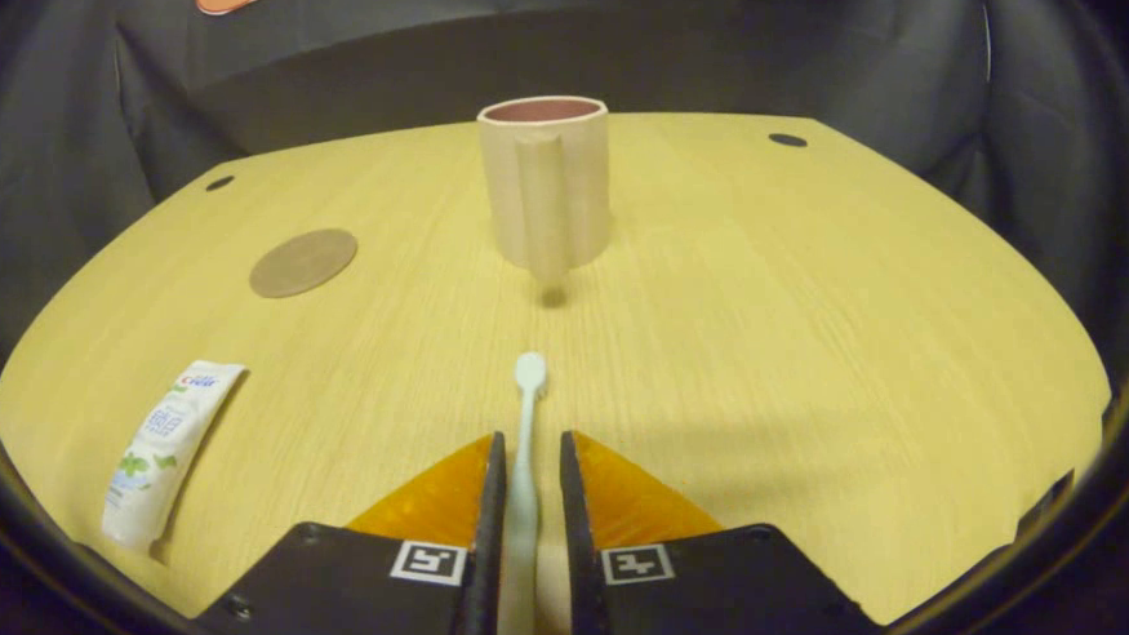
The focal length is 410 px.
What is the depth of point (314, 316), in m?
0.229
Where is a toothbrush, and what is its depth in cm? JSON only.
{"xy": [524, 453], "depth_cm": 14.0}
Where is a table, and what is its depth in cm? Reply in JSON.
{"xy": [809, 298], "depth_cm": 20.9}
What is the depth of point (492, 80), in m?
0.551
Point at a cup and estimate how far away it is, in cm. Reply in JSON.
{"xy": [545, 182], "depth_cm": 18.4}
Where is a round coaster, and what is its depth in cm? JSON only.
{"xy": [303, 262], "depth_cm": 28.6}
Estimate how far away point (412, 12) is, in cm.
47.4
